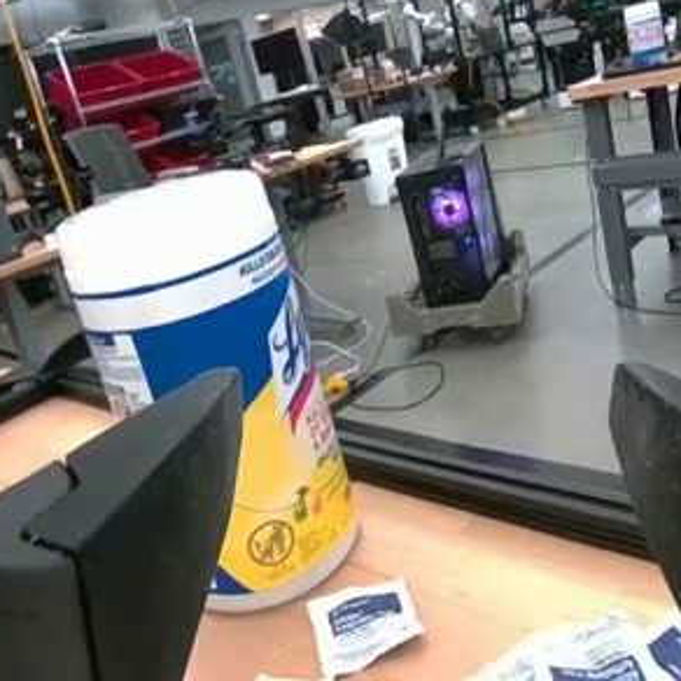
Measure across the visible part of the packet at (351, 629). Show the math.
Real size ≈ 4.9 cm
Endpoints: (315, 642), (415, 609)
Size in pixels = √((415 − 315)² + (642 − 609)²) = 105 px
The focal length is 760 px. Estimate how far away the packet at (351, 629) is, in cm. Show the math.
Distance = focal length × real size ÷ size in pixels = 760 × 4.9 ÷ 105 = 35.5 cm
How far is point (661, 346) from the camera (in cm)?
232.1
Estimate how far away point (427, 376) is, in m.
2.514
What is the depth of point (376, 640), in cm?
34.5
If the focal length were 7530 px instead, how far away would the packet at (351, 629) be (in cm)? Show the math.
Distance = focal length × real size ÷ size in pixels = 7530 × 4.9 ÷ 105 = 351.4 cm
